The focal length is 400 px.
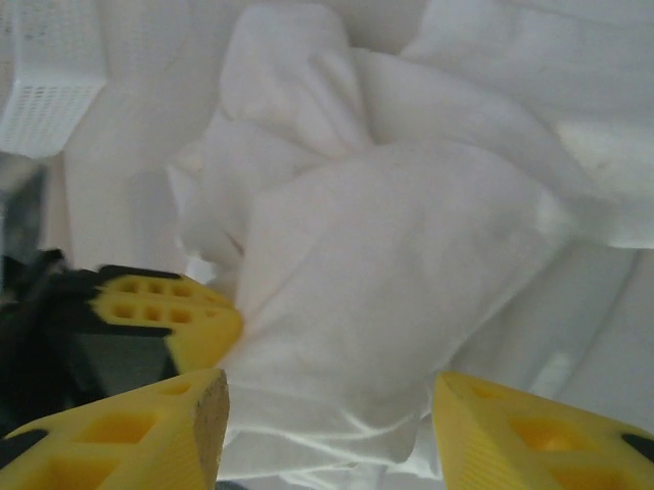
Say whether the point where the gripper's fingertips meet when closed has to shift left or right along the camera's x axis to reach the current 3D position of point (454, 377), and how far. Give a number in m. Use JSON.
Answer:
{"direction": "right", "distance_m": 0.026}

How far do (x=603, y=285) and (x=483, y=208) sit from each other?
0.202 ft

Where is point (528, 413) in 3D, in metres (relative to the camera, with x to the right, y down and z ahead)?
(0.036, 0.030, 0.071)

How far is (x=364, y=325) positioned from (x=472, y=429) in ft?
0.253

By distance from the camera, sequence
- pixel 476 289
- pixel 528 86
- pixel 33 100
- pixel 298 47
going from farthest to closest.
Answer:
pixel 33 100 > pixel 298 47 > pixel 528 86 > pixel 476 289

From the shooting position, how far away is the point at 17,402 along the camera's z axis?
142 millimetres

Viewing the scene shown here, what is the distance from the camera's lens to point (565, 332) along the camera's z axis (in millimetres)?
168

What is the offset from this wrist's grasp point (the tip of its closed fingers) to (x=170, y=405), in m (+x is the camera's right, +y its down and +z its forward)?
(-0.029, -0.005, -0.022)

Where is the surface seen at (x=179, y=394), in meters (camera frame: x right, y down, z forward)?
(-0.029, 0.029, 0.078)

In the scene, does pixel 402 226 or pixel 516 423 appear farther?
pixel 402 226

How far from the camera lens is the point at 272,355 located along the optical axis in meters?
0.154

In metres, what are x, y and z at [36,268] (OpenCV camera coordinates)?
(-0.135, 0.011, 0.185)

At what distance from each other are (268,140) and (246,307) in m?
0.109

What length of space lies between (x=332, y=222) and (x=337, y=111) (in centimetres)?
6.3

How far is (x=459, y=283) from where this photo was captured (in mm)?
145

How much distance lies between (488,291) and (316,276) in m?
0.065

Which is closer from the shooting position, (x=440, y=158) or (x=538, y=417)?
(x=538, y=417)

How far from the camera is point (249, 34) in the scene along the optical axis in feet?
0.840

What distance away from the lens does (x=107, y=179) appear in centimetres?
54.8

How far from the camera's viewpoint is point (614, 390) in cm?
15.7

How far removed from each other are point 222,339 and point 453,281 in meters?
0.103

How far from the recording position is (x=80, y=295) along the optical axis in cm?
17.5

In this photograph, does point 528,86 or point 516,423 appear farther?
point 528,86

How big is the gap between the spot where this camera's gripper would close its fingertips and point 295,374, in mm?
56

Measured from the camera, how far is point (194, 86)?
37.1 cm

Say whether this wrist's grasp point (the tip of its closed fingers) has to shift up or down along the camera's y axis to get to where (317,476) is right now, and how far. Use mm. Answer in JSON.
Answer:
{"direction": "down", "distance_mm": 88}

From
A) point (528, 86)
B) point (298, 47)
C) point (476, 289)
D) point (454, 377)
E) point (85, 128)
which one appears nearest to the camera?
point (454, 377)
